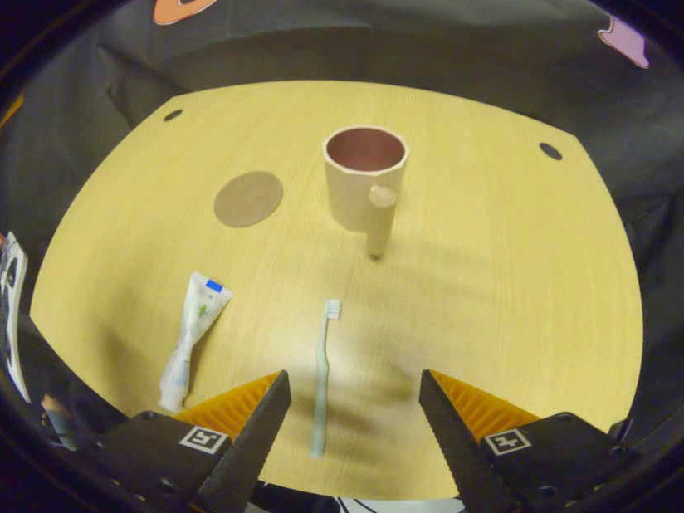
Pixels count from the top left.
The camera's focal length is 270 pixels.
The spot at (432, 111) lies at roughly 418 mm from the camera.
Out of the spot at (305, 322) and the spot at (196, 218), the one further from the camera is the spot at (196, 218).
The spot at (346, 379) sits 212 mm from the camera.
Comparing the spot at (217, 285) and the spot at (297, 119), the more distant object is the spot at (297, 119).
